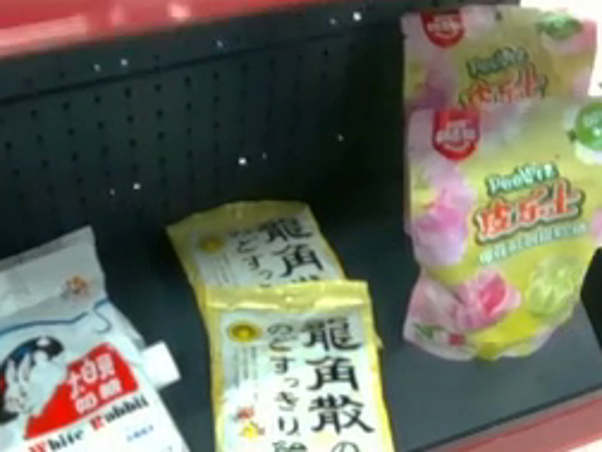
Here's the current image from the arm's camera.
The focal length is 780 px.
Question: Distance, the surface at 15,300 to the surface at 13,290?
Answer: 0.8 cm.

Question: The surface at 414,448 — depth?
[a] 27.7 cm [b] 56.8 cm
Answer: b

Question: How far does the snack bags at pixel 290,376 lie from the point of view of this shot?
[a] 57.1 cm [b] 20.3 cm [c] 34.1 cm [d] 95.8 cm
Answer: a

